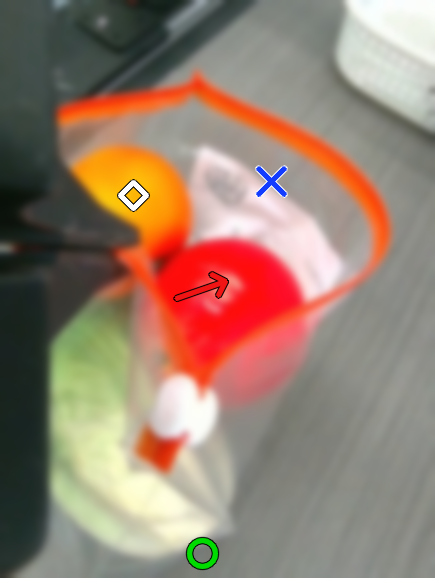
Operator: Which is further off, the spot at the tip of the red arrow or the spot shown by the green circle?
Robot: The spot shown by the green circle
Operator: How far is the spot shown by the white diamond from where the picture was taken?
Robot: 213 mm
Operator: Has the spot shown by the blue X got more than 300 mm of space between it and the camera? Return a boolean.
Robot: True
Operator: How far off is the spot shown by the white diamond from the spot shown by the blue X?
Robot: 254 mm
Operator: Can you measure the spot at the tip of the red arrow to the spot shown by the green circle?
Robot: 195 mm
